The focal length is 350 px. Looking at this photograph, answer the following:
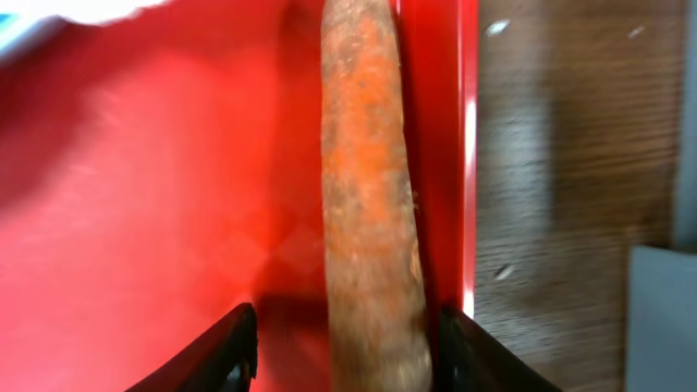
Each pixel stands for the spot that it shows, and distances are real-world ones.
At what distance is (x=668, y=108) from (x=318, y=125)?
12.5 centimetres

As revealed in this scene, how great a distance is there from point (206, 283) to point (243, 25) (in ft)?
0.233

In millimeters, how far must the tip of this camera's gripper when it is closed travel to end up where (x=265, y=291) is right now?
26

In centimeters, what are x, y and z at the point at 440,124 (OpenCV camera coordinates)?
(2.2, -1.8, 8.7)

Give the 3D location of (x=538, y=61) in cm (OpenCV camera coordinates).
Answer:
(6.1, -4.4, 11.3)

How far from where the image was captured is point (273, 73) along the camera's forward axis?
95mm

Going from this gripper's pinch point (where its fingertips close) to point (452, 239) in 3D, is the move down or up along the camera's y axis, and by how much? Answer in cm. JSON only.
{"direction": "up", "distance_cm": 2.4}

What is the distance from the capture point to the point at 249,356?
0.090m

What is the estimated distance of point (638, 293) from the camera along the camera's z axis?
127 mm

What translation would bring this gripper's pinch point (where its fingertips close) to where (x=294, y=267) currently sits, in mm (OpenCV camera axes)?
(-15, -13, 9)

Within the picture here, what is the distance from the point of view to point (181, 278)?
9.8 centimetres

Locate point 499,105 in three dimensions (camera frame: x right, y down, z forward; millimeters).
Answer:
(48, -29, 112)

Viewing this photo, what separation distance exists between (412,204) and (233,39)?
6.3 cm

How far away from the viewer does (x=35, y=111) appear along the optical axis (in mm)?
85

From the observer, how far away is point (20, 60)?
83 mm

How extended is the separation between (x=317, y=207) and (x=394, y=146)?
1.23 inches

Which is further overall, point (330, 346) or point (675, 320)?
point (675, 320)

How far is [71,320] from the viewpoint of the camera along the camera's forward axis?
9.4 centimetres

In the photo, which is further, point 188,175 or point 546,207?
point 546,207

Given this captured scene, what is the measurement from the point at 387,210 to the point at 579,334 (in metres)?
0.105

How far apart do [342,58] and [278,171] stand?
3.6cm

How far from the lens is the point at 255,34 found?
0.304ft

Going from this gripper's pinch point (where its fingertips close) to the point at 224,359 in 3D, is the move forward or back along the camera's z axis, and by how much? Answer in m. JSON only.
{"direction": "back", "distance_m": 0.023}

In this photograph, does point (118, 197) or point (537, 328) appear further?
point (537, 328)

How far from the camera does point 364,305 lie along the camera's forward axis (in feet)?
0.277
